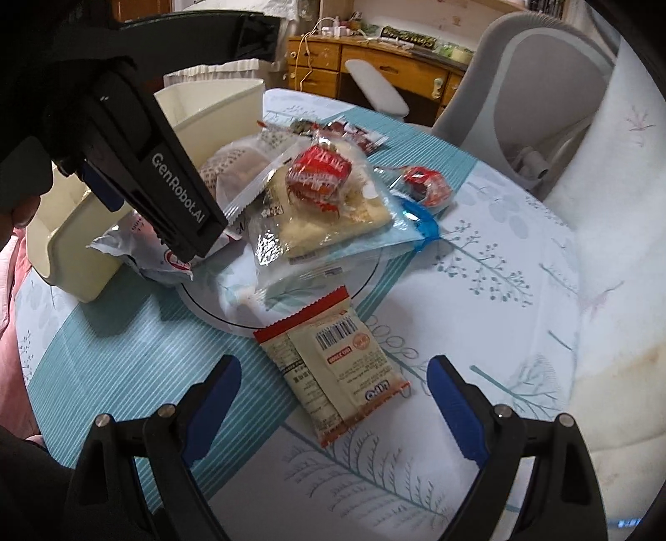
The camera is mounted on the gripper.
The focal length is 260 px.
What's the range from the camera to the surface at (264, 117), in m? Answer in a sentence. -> The range from the camera to the surface at (264, 117) is 0.340 meters.
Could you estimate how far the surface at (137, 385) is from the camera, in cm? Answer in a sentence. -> Along the camera's viewing axis, the surface at (137, 385) is 14.2 centimeters out.
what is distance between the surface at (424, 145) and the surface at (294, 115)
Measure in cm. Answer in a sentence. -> The distance of the surface at (424, 145) from the surface at (294, 115) is about 21.1 centimeters.
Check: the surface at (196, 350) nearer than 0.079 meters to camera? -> No.
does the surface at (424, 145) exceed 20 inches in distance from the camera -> No.
